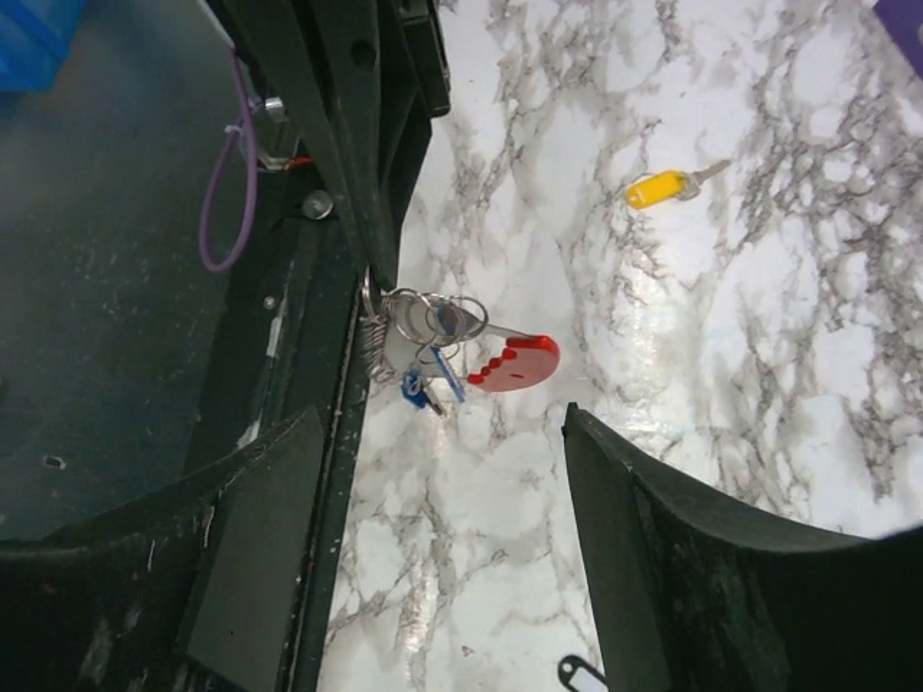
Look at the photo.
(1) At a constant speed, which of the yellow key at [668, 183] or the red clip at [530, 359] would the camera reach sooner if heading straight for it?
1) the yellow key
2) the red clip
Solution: 2
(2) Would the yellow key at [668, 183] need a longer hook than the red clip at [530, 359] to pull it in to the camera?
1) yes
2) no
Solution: 1
